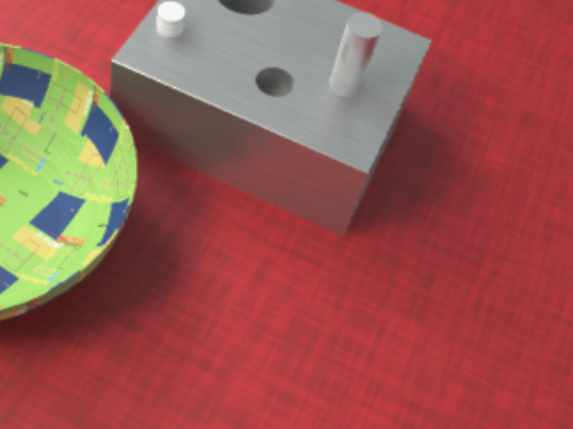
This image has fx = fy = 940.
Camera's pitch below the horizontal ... 55 degrees
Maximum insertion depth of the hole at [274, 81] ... 2 cm
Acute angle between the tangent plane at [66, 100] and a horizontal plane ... 60 degrees
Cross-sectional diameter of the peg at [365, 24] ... 2 cm
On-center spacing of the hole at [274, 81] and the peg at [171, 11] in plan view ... 7 cm
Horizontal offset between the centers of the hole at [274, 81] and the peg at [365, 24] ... 4 cm
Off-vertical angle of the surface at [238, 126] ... 1 degree
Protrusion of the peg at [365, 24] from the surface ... 5 cm
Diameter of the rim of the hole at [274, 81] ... 2 cm
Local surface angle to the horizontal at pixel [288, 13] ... 0 degrees
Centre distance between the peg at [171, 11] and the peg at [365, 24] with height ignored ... 11 cm
